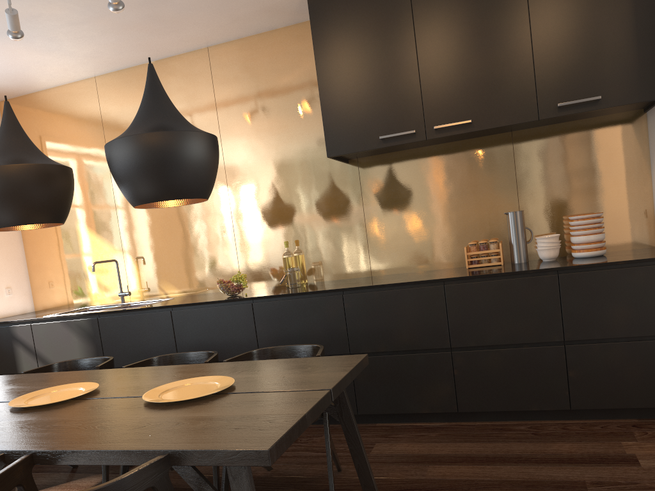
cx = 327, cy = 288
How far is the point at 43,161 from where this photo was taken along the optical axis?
7.38 feet

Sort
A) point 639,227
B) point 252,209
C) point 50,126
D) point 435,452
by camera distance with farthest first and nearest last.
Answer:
point 50,126 > point 252,209 > point 639,227 > point 435,452

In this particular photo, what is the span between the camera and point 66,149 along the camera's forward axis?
4.89m

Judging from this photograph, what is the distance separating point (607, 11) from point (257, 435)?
118 inches

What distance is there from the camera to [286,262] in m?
4.22

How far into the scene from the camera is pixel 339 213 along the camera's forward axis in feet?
13.8

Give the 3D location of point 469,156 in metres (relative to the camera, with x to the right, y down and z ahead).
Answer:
(0.97, -0.90, 3.88)

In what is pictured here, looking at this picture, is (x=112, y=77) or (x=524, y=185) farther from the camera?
(x=112, y=77)

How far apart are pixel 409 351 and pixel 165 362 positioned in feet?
4.74

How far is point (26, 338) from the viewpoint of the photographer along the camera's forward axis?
4.37 meters

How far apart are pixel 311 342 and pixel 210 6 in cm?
227

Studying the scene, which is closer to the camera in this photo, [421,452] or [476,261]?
[421,452]

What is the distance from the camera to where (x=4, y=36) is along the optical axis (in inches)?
146

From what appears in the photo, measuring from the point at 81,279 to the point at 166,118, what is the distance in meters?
3.44

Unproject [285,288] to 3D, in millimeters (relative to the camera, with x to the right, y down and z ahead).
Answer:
(-307, 0, 4145)

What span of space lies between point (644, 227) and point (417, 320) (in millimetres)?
1599

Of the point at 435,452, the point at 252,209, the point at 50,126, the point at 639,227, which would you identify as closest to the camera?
the point at 435,452

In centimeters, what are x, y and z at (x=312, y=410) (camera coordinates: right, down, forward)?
(-5, 39, 181)

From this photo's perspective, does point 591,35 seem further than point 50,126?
No

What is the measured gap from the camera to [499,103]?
3334 mm

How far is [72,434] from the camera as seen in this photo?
1.85 metres

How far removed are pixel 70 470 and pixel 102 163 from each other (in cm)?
256

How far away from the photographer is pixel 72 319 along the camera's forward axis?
4.24 meters
